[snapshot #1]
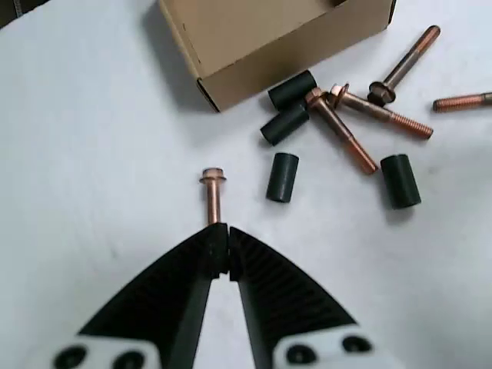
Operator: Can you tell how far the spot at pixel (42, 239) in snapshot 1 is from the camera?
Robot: 28.5cm.
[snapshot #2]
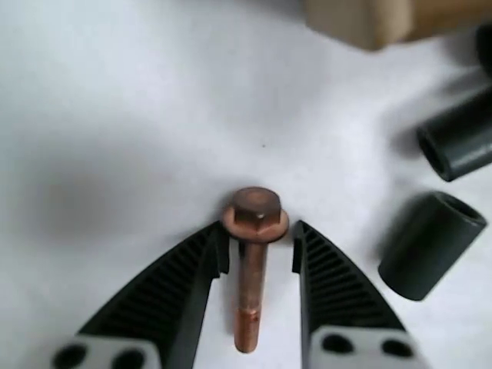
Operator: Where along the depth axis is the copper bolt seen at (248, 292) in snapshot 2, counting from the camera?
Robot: 12.3cm.
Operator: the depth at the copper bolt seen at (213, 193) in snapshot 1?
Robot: 25.7cm.
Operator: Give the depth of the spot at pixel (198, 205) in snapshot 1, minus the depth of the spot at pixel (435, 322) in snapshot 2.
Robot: 11.6cm.
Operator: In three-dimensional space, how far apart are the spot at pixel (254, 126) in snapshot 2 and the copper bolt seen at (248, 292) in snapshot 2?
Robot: 5.9cm.
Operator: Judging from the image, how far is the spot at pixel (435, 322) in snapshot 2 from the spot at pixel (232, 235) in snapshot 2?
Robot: 10.2cm.
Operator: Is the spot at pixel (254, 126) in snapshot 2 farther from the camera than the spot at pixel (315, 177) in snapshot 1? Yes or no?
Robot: No.
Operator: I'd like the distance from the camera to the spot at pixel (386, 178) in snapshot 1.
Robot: 23.3cm.
